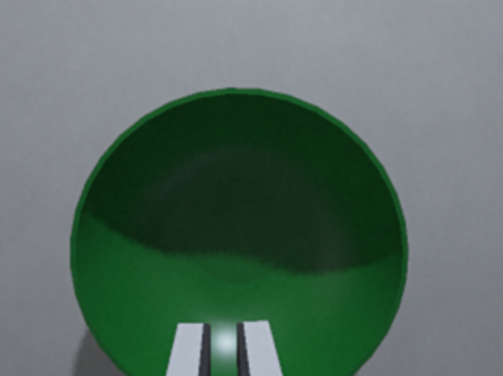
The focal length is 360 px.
**Question:** For the fingers to point straight at the surface at x=253, y=202, how much horizontal and vertical travel is needed?
**Answer:** right: 2.1 centimetres, up: 2.0 centimetres

**Question:** Compute the lateral displacement of the bowl located at x=240, y=241 from the center of the fingertips.
**Answer:** right: 1.2 centimetres

**Question:** Quick check: fingertips to the surface at x=253, y=202, along the approach axis, how far?
**Answer:** ~13.5 centimetres

**Question:** Determine if the end effector, advanced 20 centimetres along its pointing direction, would still be short of the bowl located at x=240, y=241.
**Answer:** no

**Question:** Is the surface at x=337, y=287 left or right of the gripper, and by how much?
**Answer:** right: 7.2 centimetres

**Question:** How big is the gap between the gripper tips and the surface at x=184, y=264?
**Answer:** ~14.1 centimetres

**Question:** At what distance from the camera does the surface at x=337, y=287 appear?
**Answer:** ~22.7 centimetres

